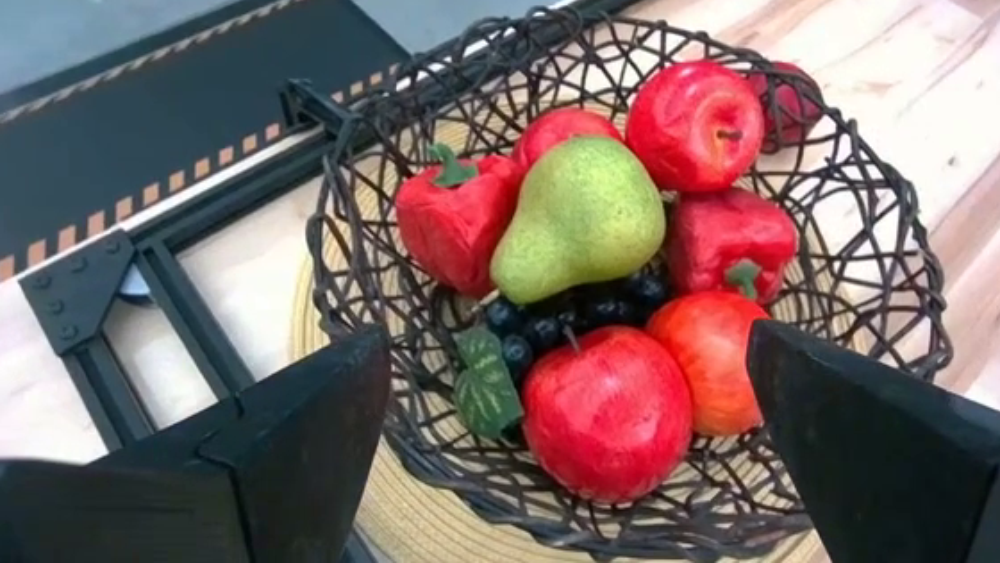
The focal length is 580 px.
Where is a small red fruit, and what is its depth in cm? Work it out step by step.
Pixel: (695, 124)
Endpoints: (627, 125), (763, 125)
Size in pixels = 763 - 627 = 136 px
Actual size: about 7.7 cm
Depth = focal length * actual size / size in pixels = 580 * 7.7 / 136 = 32.8 cm
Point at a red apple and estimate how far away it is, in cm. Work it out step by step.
Pixel: (608, 392)
Endpoints: (534, 455), (684, 380)
Size in pixels = sqrt((684 - 534)^2 + (455 - 380)^2) = 168 px
Actual size: about 7.8 cm
Depth = focal length * actual size / size in pixels = 580 * 7.8 / 168 = 26.9 cm
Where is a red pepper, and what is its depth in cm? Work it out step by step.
Pixel: (458, 199)
Endpoints: (435, 277), (466, 161)
Size in pixels = sqrt((466 - 435)^2 + (277 - 161)^2) = 120 px
Actual size: about 6.6 cm
Depth = focal length * actual size / size in pixels = 580 * 6.6 / 120 = 31.9 cm
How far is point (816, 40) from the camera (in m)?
0.545
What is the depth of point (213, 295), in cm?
36.6
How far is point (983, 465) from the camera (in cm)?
5.7
